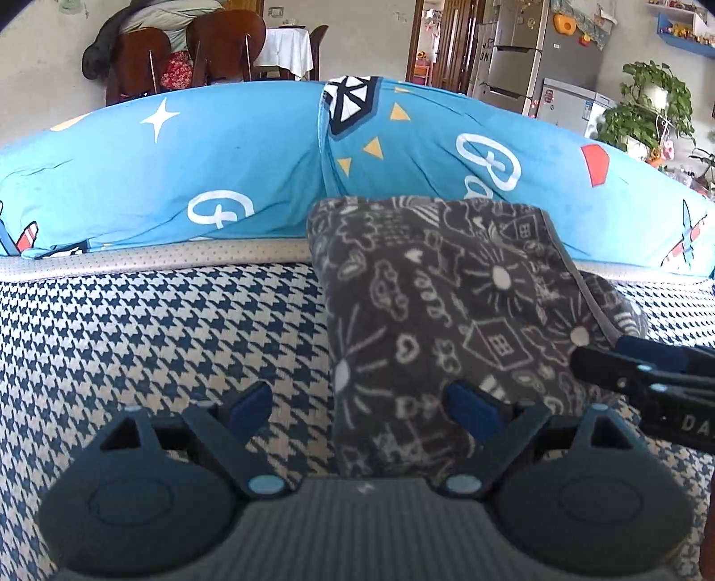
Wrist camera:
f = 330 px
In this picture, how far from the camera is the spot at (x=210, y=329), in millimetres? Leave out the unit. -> 249
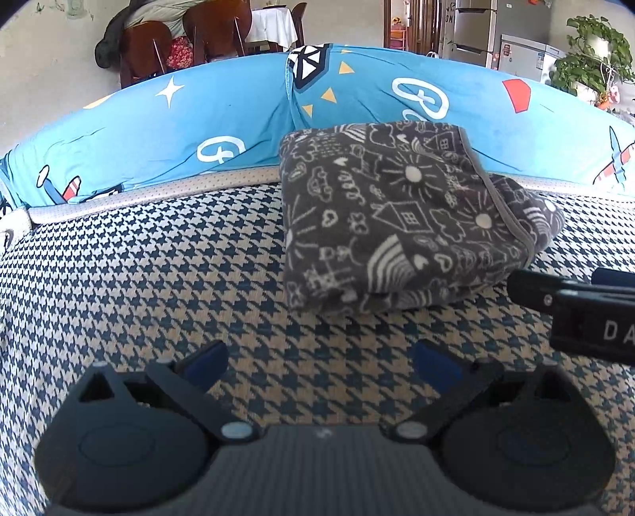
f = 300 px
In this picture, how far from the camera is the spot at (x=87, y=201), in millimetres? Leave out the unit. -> 382
